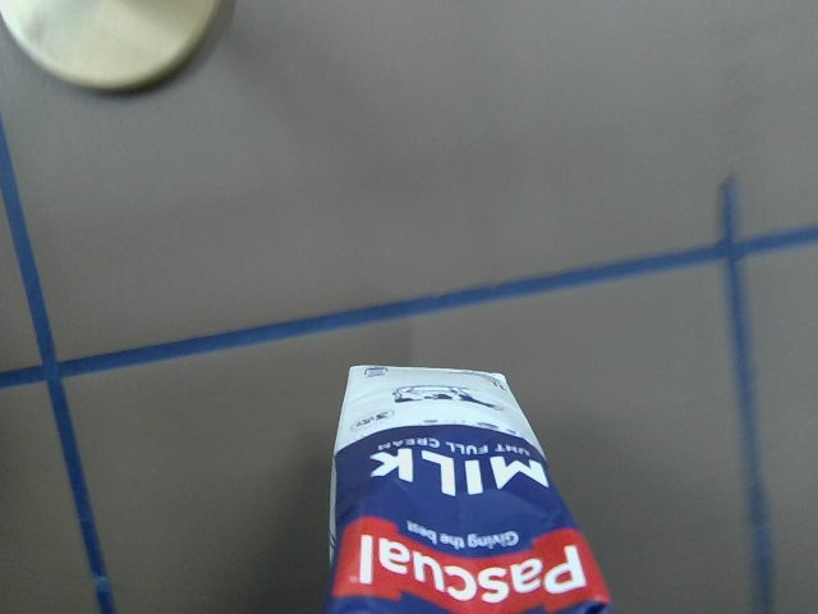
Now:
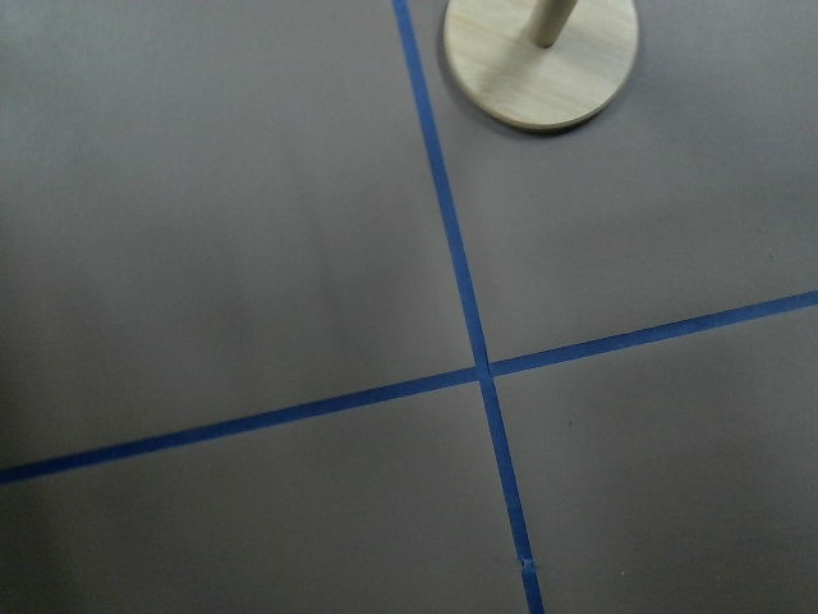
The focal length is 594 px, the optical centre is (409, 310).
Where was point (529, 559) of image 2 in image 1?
[103, 577]
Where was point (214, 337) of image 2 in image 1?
out of view
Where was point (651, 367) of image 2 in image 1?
[237, 374]
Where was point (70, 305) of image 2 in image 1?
out of view
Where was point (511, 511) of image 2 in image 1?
[85, 524]
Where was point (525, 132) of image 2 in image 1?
[94, 92]
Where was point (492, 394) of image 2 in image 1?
[60, 396]
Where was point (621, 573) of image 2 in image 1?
[204, 597]
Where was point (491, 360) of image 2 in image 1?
[59, 359]
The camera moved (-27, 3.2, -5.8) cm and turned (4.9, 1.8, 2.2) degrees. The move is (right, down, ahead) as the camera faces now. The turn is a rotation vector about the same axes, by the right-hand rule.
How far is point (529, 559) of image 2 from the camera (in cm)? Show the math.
Same point in image 1: (103, 577)
Lens distortion: small
Without the rotation = (103, 577) rotated by (-4.9, -1.8, -2.2) degrees = (77, 659)
Parallax in x = 77 - 529 = -452 px
Pixels from centre = 77 - 409 = -332 px
Depth = (focal length * move right - pixels from centre * move ahead) / parallax = (594 * (-27) - (-332) * (-5.8)) / (-452) = (-16038 - 1925.6) / (-452) = -17963.6 / (-452) = 39.7 cm
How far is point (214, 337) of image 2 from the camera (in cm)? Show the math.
Same point in image 1: out of view, so can't triangulate
Depth by eye ≈ 39.7 cm
